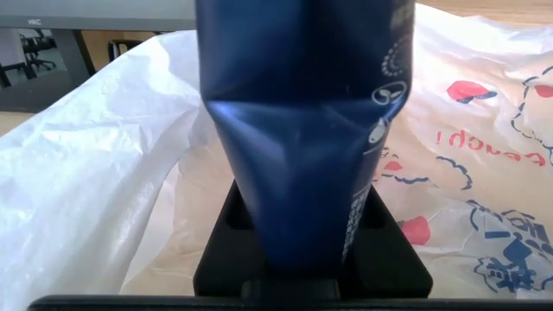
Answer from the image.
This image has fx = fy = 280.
sensor-to-point at (516, 194) distance (millimetres): 172
camera-to-point at (90, 63) distance (millimetres): 489
the point at (173, 16) depth (millimetres): 327
Euclidean distance the point at (536, 285) to the point at (493, 209) (millimetres): 45
